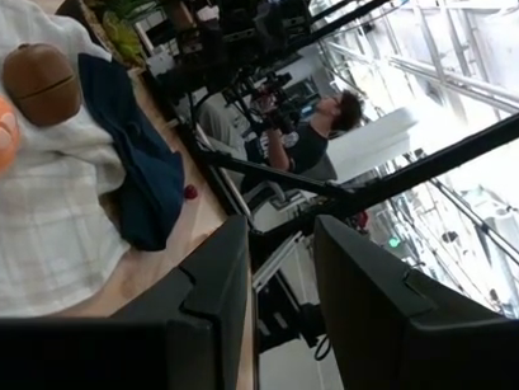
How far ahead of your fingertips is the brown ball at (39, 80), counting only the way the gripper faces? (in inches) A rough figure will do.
9 inches
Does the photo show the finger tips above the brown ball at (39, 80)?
no
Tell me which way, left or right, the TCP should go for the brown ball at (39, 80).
left
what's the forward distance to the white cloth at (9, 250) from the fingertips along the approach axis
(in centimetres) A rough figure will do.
14 centimetres
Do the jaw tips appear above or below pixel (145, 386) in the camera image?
above
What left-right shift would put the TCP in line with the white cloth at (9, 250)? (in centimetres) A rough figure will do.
17 centimetres left
